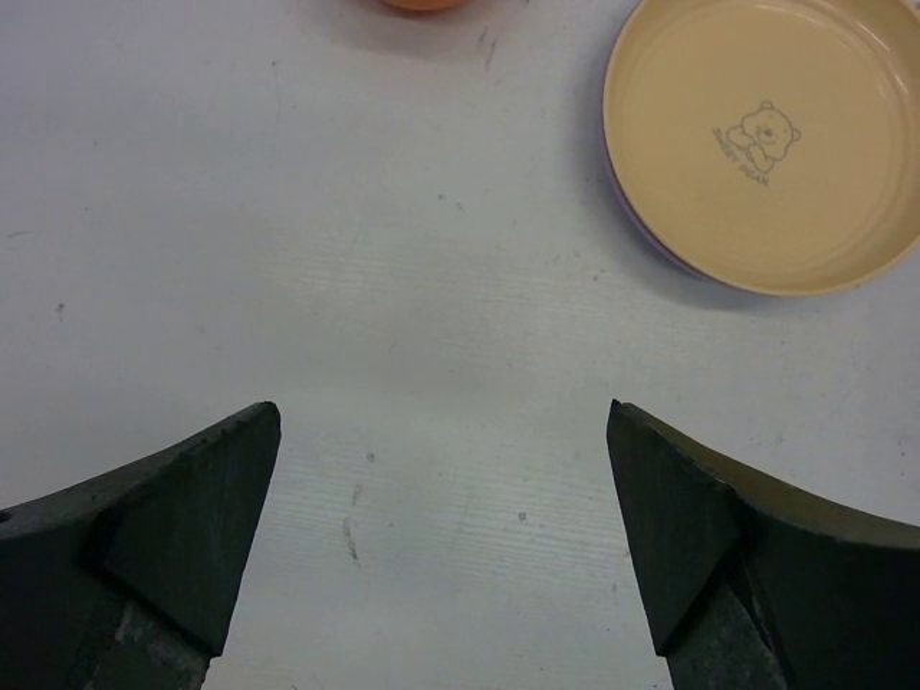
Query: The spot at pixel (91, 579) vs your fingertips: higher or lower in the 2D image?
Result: Lower.
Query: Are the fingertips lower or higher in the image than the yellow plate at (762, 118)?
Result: Lower.
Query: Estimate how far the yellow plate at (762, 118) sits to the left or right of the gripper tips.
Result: 18.3 centimetres to the right.
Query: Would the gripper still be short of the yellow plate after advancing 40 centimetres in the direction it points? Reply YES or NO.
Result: NO.
